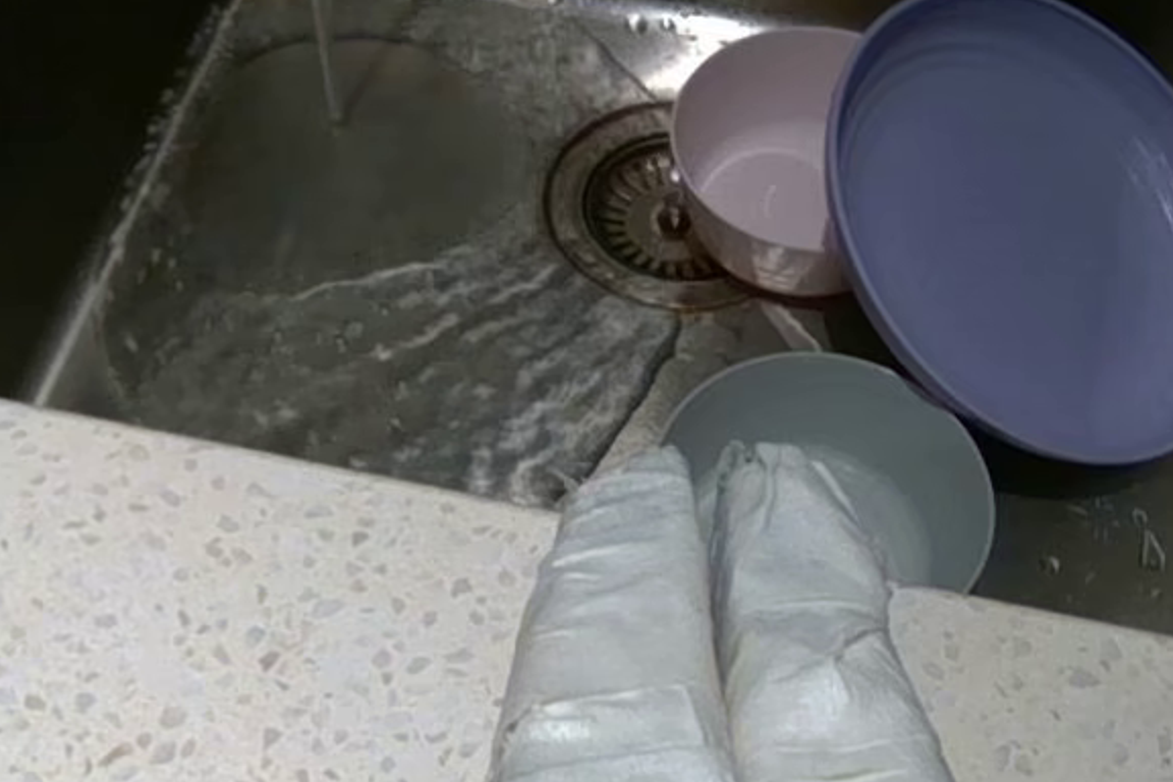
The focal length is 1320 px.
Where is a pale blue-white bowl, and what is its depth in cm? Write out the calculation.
Position in the image: (890, 453)
Endpoints: (701, 384), (994, 525)
Size in the image = √((994 − 701)² + (525 − 384)²) = 325 px
True size ≈ 11.9 cm
Distance = focal length × true size / size in the image = 1320 × 11.9 / 325 = 48.3 cm
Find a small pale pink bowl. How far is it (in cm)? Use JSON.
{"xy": [758, 149], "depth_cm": 59.0}
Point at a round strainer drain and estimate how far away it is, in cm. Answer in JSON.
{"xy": [620, 212], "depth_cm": 58.5}
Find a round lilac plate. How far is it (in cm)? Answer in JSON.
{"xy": [1033, 220], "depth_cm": 51.4}
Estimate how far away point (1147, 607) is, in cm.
49.4
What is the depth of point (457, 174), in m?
0.597
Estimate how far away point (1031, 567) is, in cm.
50.2
